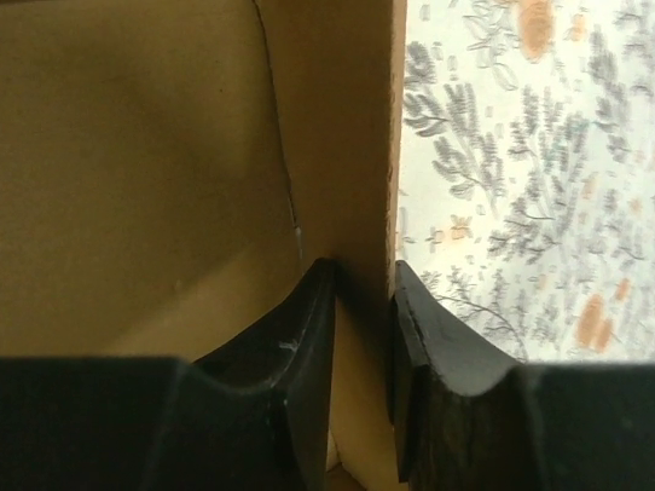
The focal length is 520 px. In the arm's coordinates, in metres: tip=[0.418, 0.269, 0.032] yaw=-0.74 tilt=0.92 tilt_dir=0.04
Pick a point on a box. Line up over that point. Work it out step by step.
Box: at (123, 97)
Where the gripper would land: (308, 248)
Offset right in the picture: about -0.052 m
Offset up in the picture: about 0.050 m
Picture right, in the arm's axes = (cos(yaw), sin(yaw)) = (cos(-0.74), sin(-0.74)) = (0.738, -0.674)
Picture up, in the arm's axes = (-sin(yaw), cos(yaw)) = (0.674, 0.738)
Move = offset right * picture right + offset up * picture up = -0.052 * (0.738, -0.674) + 0.050 * (0.674, 0.738) = (-0.005, 0.072) m
Goal = tip + move = (0.418, 0.269) + (-0.005, 0.072) = (0.413, 0.341) m
Length of the move = sqrt((-0.005)^2 + 0.072^2) = 0.072 m
Lined up to begin with (within 0.02 m)? 0.072 >= 0.02, so no
